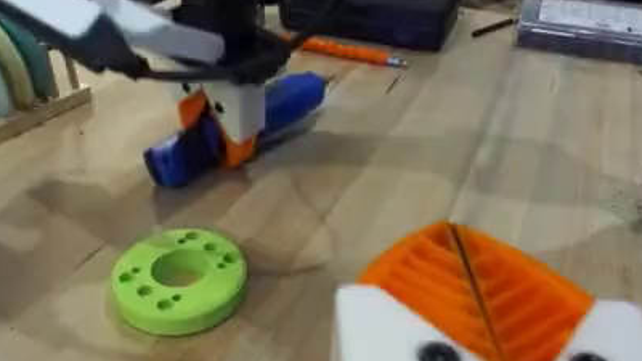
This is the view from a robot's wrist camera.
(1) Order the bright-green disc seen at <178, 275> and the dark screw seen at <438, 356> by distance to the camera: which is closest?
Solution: dark screw
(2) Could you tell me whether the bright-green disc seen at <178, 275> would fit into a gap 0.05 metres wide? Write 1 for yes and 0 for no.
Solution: 0
